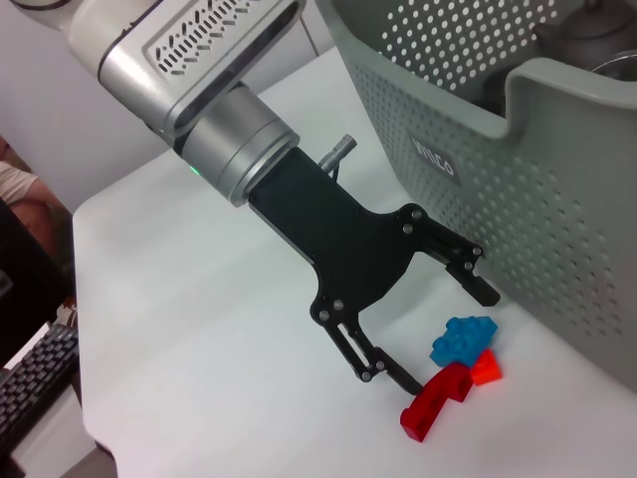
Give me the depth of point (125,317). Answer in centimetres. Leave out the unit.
54.0

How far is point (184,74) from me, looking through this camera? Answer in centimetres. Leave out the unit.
26.9

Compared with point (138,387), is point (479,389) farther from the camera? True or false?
False.

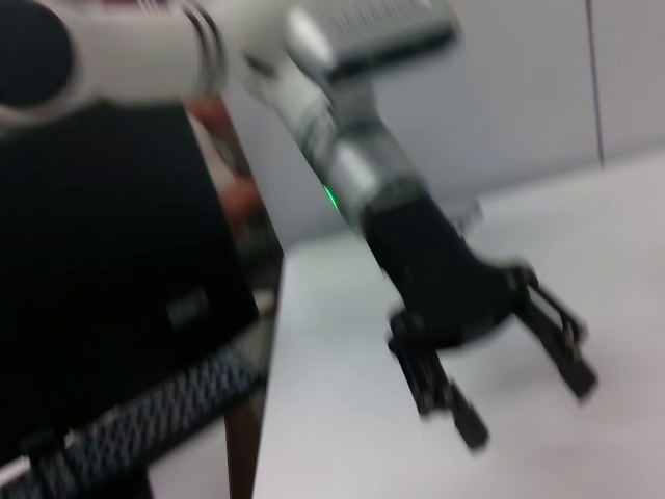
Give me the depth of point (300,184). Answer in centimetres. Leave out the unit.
78.0

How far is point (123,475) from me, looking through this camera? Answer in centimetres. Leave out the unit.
79.3

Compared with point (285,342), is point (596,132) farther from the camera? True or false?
True.

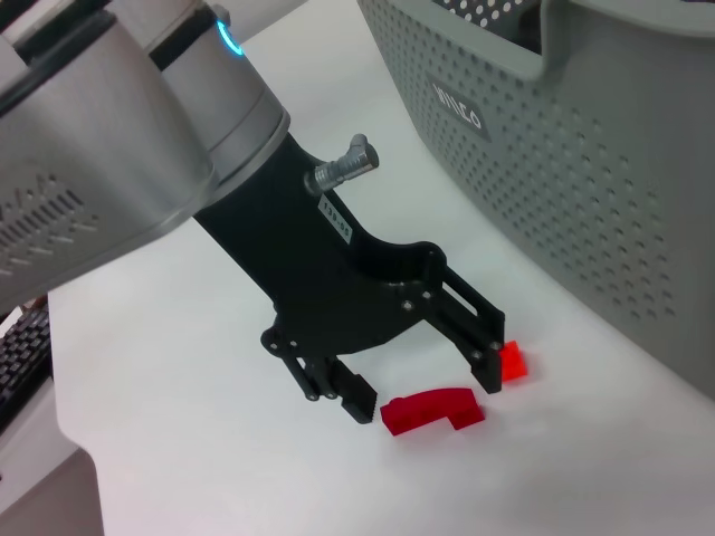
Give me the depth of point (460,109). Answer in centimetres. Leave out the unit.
31.3

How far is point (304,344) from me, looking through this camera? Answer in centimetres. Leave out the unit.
27.6

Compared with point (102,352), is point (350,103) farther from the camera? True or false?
True.

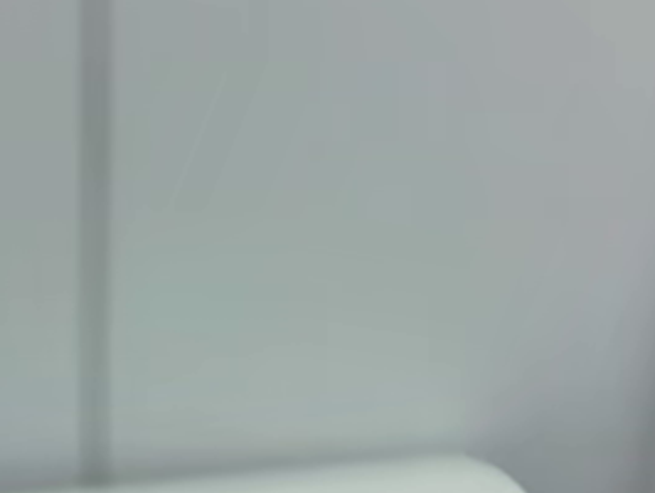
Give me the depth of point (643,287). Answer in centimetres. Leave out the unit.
77.7

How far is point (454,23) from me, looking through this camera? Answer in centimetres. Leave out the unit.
67.7

